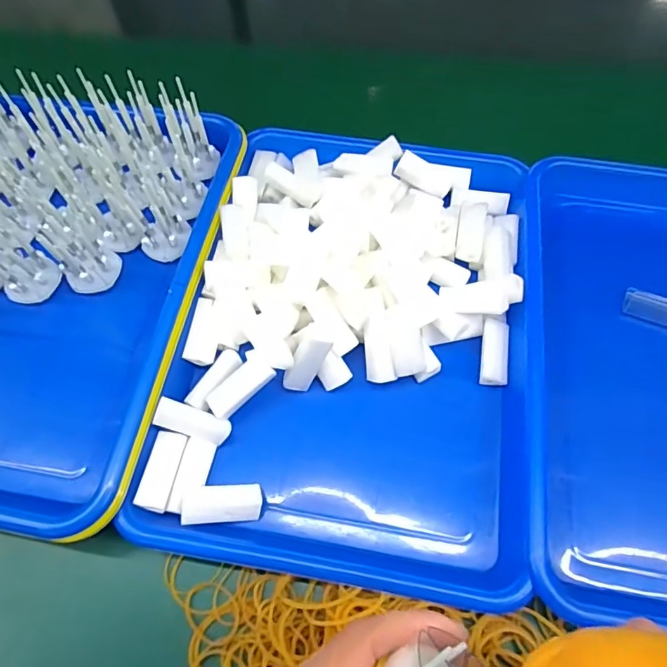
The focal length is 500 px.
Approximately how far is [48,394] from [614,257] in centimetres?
42.9

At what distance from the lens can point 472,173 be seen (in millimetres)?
415

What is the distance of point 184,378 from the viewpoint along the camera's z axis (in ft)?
1.103

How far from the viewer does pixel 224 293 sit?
1.131ft

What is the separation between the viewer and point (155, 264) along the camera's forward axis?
14.92 inches

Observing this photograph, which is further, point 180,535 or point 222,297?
point 222,297

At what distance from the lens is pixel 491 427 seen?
1.093 ft

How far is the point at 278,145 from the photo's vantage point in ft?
1.389

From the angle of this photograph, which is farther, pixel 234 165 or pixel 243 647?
pixel 234 165

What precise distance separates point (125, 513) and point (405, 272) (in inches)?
9.24

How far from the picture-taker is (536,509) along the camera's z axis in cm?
28.3

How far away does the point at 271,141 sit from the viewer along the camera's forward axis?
1.385 ft

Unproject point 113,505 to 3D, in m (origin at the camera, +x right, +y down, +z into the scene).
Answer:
(-0.123, 0.096, 0.280)

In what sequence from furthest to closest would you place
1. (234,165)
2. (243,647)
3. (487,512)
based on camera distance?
(234,165) → (487,512) → (243,647)

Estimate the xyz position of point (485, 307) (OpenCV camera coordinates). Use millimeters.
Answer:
(105, -18, 346)

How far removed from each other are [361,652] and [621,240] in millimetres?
369

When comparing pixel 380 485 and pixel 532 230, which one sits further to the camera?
pixel 532 230

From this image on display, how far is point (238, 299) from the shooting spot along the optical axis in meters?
0.346

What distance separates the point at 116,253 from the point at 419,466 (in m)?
0.268

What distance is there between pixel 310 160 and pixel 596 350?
25.7 cm

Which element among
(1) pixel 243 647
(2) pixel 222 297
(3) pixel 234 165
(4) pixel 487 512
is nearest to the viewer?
(1) pixel 243 647

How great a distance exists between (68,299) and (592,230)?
1.357 feet

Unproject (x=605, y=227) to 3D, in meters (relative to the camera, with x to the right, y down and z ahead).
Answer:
(0.224, -0.087, 0.412)
